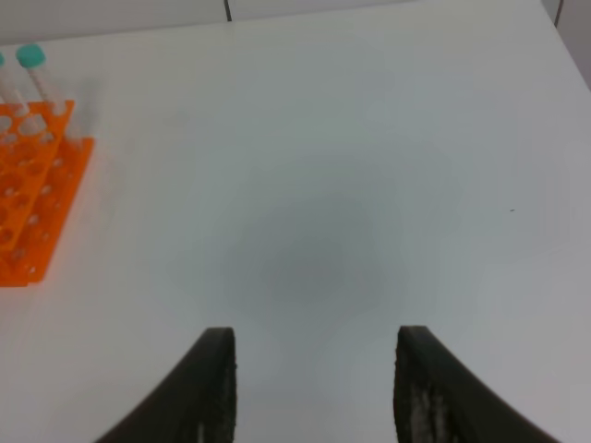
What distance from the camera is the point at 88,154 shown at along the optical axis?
55.2 cm

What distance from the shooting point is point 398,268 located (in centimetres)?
44.6

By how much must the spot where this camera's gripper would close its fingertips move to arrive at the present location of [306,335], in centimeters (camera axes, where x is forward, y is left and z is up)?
(29.5, -0.4, -5.4)

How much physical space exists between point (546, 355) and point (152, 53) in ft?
1.716

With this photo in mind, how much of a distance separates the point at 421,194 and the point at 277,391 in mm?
214

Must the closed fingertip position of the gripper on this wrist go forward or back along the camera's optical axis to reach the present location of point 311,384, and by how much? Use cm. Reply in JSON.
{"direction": "forward", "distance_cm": 27.1}

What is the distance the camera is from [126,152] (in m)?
0.557

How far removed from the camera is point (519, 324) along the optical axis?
40.7cm

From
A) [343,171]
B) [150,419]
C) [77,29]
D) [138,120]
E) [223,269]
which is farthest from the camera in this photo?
[77,29]

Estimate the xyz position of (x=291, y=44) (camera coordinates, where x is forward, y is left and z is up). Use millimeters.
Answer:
(654, 7, 206)

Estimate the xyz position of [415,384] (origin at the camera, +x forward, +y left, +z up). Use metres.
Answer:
(0.101, -0.021, -0.029)

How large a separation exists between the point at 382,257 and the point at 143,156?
0.844 feet

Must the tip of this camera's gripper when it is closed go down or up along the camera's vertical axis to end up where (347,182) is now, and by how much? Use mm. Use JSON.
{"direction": "up", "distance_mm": 66}

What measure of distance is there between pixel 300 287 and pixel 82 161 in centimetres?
25.5

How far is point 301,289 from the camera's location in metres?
0.440

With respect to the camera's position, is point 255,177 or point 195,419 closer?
point 195,419

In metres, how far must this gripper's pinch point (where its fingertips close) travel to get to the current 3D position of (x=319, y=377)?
0.284

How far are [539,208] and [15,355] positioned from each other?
430mm

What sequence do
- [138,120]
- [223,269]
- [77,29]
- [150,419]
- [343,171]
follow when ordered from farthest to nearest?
[77,29]
[138,120]
[343,171]
[223,269]
[150,419]

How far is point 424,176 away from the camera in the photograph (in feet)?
1.661

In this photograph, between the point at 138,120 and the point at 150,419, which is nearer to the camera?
the point at 150,419

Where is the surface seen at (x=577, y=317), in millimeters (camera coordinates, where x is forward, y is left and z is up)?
(407, -200, -69)

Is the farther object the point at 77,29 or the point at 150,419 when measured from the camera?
the point at 77,29

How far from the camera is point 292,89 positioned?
0.601 m

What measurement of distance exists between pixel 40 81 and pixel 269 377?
12.88 inches

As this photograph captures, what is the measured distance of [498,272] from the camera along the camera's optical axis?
43.6 cm

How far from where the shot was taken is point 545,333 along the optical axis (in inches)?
15.80
